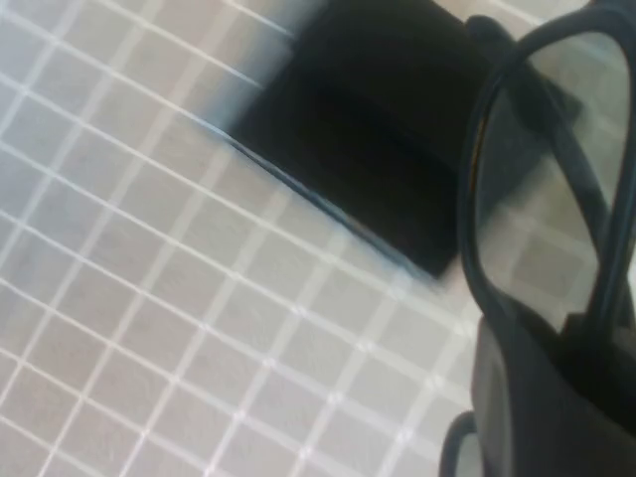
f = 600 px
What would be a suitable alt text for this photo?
A blurry view of a black rectangular object on a tiled surface, with a dark gripper at the right edge.
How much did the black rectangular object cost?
Can't tell from the photo
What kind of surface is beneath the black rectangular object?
A tiled surface with pale grout lines
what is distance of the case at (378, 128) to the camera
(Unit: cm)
35.3cm, roughly.
